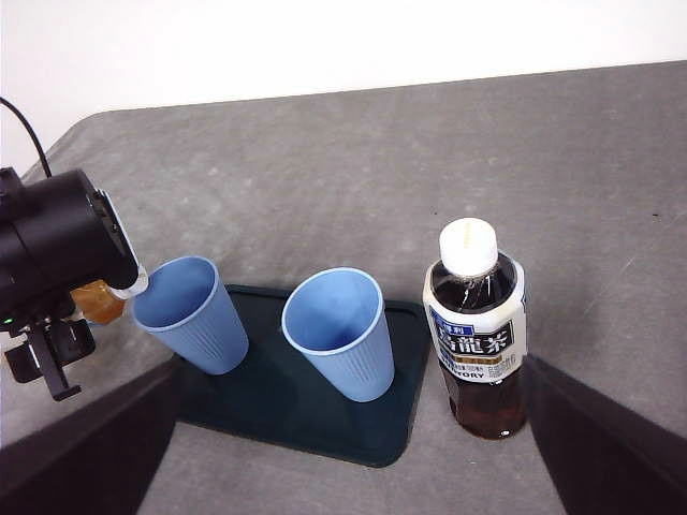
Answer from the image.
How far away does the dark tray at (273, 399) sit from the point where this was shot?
45 centimeters
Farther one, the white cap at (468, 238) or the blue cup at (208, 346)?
The blue cup
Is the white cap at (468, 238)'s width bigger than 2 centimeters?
Yes
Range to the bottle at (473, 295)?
27 centimeters
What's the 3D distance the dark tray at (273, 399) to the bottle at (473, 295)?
26 centimeters
